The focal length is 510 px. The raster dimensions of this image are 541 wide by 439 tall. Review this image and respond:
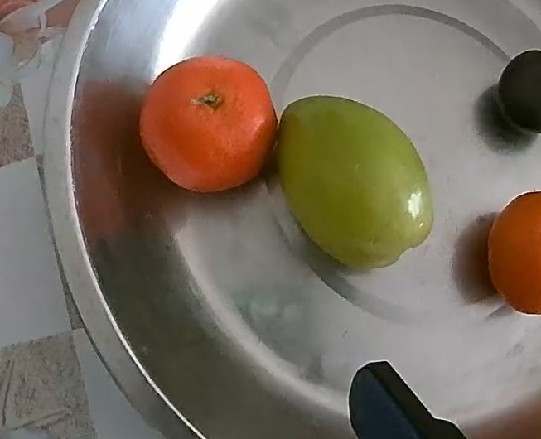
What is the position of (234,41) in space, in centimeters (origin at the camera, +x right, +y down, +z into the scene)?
(-1.0, -6.1, 16.6)

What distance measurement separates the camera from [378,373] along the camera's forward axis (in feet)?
0.338

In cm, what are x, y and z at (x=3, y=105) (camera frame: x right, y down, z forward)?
(-9.3, -4.1, 15.9)

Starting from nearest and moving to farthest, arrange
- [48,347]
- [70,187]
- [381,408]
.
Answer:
1. [381,408]
2. [70,187]
3. [48,347]

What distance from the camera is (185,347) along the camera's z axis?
0.431 feet

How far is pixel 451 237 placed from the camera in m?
0.160

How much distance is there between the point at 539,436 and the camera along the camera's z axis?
13.6 centimetres

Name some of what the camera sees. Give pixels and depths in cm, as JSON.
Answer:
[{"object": "dark plum", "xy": [533, 103], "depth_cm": 15.0}, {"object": "green mango", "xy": [355, 181], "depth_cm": 12.7}, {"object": "steel plate", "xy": [70, 181], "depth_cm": 12.4}]

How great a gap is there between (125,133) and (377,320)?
0.095 metres

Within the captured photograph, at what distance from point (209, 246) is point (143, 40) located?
6.8 cm

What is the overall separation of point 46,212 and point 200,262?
0.054 metres

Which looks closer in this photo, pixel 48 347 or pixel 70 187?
pixel 70 187

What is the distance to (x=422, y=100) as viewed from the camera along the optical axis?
6.64 inches

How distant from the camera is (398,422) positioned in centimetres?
9.0

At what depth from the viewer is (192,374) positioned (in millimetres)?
127

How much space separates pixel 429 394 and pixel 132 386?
0.301ft

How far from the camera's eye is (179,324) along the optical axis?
0.443 feet

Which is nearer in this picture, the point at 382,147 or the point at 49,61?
the point at 382,147
